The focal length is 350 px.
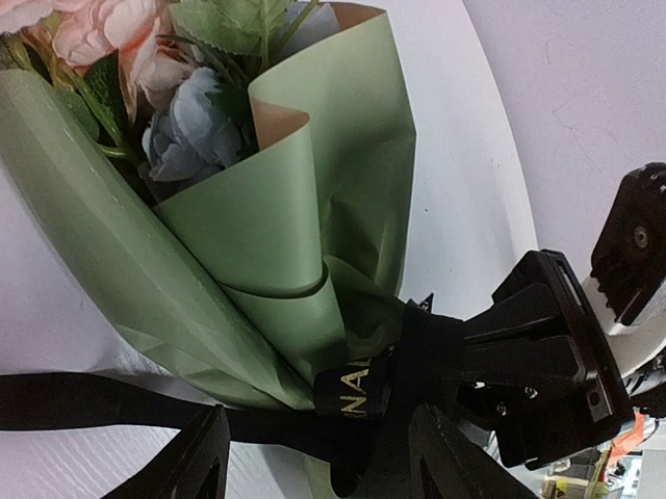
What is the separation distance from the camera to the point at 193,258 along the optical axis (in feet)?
0.376

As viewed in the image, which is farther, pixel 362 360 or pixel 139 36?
pixel 362 360

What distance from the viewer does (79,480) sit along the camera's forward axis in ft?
0.368

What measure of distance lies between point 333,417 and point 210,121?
0.423ft

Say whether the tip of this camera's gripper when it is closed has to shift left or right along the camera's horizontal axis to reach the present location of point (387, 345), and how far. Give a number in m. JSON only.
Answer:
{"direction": "right", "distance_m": 0.027}

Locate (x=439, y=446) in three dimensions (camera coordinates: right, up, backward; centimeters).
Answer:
(2.8, -5.0, -7.4)

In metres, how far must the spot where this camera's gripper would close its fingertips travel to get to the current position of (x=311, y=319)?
0.040

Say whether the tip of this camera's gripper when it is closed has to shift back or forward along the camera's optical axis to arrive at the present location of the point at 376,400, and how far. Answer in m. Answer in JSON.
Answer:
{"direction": "forward", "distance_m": 0.030}

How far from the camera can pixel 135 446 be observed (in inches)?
5.32

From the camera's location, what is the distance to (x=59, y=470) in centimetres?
10.7

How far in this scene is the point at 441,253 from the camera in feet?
1.079

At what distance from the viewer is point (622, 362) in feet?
0.364

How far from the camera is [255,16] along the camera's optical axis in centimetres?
10.7

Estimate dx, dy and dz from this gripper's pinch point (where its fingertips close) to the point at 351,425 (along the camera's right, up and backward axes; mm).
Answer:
(11, -27, -46)

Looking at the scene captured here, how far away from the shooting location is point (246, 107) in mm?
111

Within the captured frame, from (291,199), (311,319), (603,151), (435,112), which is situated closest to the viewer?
(291,199)

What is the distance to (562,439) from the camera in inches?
4.53

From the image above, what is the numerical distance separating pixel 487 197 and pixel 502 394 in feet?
1.140

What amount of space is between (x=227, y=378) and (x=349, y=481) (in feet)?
0.251

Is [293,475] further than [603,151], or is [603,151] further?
[603,151]

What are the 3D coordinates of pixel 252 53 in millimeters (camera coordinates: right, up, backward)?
(-26, 68, -113)

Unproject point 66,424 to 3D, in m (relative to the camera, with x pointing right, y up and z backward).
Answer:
(-0.113, -0.079, -0.112)

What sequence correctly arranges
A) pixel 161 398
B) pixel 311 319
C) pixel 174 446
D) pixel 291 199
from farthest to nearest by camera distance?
pixel 161 398
pixel 311 319
pixel 291 199
pixel 174 446

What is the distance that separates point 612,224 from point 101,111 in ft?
0.673

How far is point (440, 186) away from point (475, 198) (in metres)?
0.087

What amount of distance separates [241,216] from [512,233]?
19.39 inches
